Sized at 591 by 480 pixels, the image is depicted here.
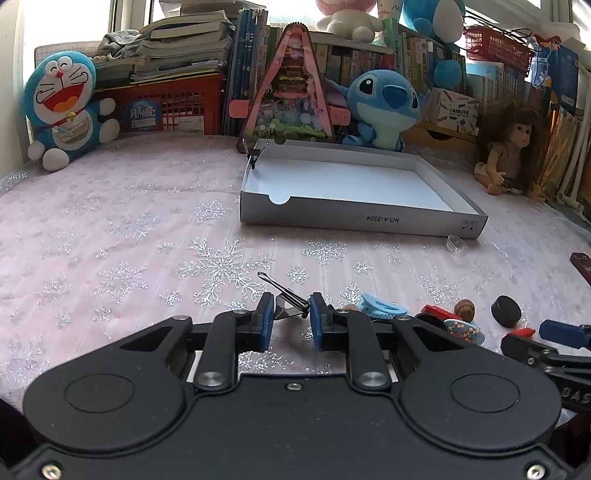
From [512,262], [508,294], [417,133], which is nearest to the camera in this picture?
[508,294]

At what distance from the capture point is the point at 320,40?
48.5 cm

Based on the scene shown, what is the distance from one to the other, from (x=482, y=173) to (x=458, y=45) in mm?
403

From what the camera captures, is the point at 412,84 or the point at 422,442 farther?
the point at 412,84

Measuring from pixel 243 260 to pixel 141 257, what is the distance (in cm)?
9.5

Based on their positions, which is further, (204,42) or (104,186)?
(204,42)

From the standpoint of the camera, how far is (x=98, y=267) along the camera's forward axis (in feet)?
0.662

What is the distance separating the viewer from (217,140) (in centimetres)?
51.1

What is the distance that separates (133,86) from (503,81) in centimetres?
90.6

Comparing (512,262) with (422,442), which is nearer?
(422,442)

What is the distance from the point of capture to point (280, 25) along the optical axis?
592 millimetres

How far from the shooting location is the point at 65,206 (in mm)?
277

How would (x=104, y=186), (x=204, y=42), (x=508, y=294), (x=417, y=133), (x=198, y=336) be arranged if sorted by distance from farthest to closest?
(x=417, y=133)
(x=204, y=42)
(x=104, y=186)
(x=508, y=294)
(x=198, y=336)

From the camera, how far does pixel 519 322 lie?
18.9 cm

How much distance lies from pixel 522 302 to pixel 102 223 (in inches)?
18.50

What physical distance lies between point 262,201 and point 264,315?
0.554 ft

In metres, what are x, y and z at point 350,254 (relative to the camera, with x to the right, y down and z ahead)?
(0.054, 0.020, 0.258)

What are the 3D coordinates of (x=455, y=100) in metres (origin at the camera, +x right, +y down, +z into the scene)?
(0.386, -0.319, 0.522)

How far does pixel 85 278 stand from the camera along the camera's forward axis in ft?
0.618

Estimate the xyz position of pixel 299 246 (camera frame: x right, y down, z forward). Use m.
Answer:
(0.005, 0.012, 0.260)

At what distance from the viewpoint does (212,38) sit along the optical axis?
433mm

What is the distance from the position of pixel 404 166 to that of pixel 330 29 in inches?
14.34

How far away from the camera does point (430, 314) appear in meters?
0.187
